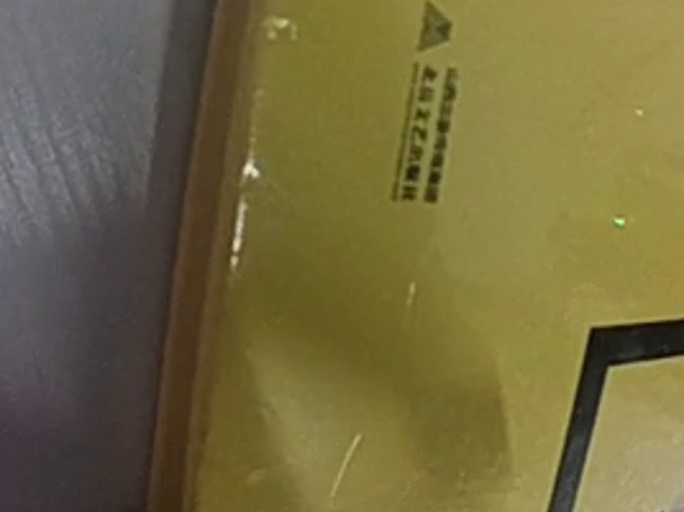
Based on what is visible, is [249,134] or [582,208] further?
[582,208]

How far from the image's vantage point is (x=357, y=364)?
0.10 meters

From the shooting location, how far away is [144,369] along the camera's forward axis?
0.327ft

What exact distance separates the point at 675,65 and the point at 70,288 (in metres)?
0.08

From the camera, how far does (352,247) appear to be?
92 mm

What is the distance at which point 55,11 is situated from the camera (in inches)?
3.29

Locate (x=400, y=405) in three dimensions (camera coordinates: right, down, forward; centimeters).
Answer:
(0.7, 1.8, 10.2)

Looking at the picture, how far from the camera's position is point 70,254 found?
0.09 meters

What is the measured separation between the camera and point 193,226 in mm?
93

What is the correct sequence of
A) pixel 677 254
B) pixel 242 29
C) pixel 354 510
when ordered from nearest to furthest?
pixel 242 29
pixel 354 510
pixel 677 254

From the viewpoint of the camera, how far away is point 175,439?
95 millimetres

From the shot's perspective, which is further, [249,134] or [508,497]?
[508,497]

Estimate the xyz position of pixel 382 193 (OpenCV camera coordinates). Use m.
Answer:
(0.004, -0.007, 0.093)

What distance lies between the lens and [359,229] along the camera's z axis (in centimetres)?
9.2

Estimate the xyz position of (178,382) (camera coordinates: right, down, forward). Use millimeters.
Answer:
(-18, 14, 94)

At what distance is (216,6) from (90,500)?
0.06 metres

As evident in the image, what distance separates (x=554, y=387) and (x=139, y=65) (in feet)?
0.22

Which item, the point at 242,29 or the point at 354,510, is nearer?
the point at 242,29

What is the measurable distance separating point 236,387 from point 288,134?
2.7 centimetres

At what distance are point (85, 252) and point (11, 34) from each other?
2.5 cm

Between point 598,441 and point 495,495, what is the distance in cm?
2.0

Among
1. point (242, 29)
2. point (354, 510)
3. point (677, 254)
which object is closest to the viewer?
point (242, 29)

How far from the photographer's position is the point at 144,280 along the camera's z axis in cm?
9.7
